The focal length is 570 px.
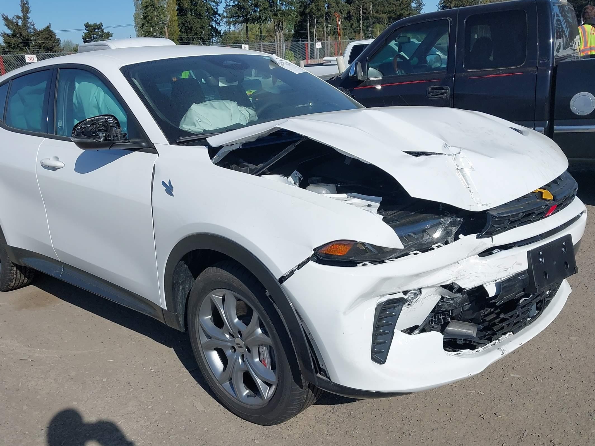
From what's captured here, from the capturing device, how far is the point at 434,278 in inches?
94.9

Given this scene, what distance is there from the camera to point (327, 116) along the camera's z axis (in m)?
3.12

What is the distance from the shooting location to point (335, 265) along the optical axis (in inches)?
90.0

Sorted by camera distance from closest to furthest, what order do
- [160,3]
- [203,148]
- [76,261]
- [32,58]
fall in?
[203,148]
[76,261]
[32,58]
[160,3]

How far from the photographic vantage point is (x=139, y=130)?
3177 millimetres

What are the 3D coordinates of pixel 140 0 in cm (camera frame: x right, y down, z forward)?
(-1362, -1930, 4902)

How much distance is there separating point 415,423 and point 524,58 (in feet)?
14.4

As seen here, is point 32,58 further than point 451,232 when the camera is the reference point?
Yes

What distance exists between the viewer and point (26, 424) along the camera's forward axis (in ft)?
9.84

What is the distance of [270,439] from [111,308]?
2152 mm

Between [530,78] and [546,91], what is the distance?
208 millimetres

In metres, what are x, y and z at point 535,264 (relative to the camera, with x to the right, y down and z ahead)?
(1.09, 0.19, 2.65)

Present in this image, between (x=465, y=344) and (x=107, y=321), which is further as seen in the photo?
(x=107, y=321)

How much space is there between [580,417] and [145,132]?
2.65m

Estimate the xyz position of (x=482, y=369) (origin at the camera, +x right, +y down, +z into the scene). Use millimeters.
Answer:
(811, 643, 2538)

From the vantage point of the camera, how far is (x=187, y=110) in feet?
10.9

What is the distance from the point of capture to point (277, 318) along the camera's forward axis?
8.18ft

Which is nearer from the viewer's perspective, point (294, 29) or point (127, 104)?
point (127, 104)

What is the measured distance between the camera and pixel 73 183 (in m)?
3.50

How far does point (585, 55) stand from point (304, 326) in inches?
198

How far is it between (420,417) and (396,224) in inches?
42.0

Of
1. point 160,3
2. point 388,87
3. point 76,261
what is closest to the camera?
point 76,261

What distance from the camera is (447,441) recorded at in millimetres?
2678
